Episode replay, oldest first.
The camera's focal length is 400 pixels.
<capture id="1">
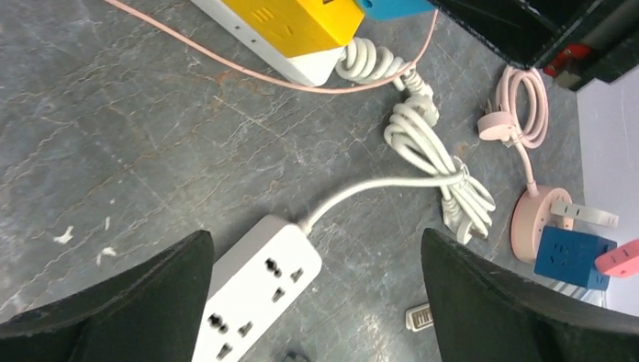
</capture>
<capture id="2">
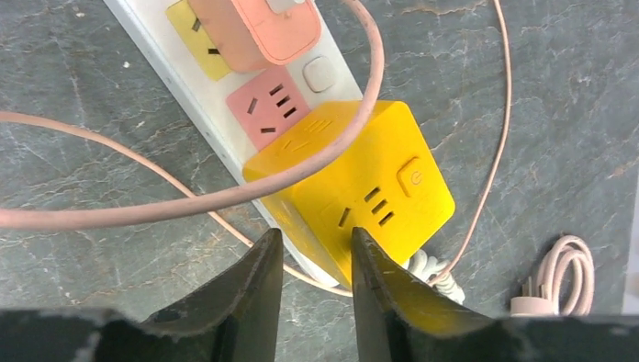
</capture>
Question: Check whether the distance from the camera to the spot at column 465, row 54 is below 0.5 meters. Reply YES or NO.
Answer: YES

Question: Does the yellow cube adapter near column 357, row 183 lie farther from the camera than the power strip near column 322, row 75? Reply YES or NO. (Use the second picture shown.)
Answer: NO

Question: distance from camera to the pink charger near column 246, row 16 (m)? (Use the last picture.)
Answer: About 0.137 meters from the camera.

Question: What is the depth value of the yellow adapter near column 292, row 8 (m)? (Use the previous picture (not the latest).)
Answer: Somewhere near 0.199 meters.

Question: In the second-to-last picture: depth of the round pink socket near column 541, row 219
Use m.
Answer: I'd say 0.466 meters.

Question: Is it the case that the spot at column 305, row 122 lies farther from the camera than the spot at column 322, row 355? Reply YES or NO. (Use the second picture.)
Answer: NO

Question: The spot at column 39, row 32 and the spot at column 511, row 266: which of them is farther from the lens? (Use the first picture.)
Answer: The spot at column 511, row 266 sits farther back.

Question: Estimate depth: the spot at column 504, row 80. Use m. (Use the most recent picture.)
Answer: Around 0.313 meters.

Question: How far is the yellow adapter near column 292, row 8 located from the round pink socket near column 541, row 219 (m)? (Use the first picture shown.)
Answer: It comes to 0.406 meters.

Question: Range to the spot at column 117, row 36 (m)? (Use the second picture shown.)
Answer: 0.180 meters.

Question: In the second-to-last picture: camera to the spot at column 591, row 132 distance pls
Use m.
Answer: I'd estimate 0.571 meters.

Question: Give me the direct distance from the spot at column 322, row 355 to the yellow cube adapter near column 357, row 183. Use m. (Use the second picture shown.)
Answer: That's roughly 0.163 meters.

